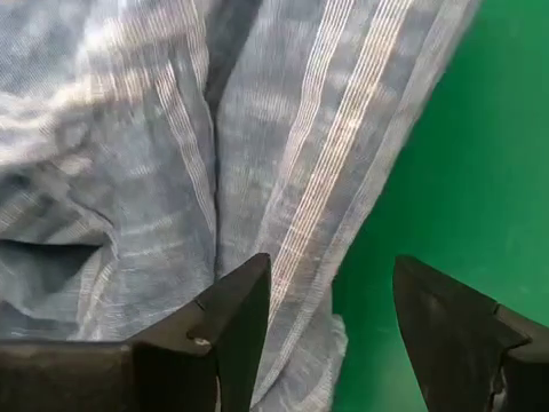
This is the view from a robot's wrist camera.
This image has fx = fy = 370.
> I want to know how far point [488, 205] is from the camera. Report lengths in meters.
about 0.171 meters
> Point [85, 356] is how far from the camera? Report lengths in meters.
about 0.036 meters
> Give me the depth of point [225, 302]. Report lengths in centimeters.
about 7.5 centimeters
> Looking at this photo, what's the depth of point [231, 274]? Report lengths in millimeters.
about 91 millimeters
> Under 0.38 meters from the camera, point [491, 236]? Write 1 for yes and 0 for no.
1
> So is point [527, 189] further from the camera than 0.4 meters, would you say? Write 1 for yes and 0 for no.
0
